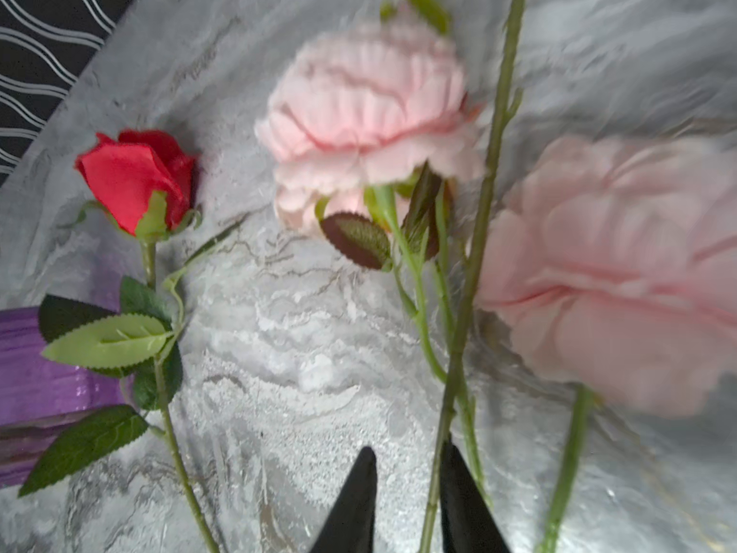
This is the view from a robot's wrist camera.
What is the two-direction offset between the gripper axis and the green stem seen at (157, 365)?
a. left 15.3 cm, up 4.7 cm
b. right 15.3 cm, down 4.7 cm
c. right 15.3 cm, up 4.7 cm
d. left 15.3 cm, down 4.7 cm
d
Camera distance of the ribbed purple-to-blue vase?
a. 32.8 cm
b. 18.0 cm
b
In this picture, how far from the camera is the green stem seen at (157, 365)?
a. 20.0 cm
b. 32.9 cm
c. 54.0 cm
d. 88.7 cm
a
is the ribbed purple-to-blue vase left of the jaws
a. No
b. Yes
b
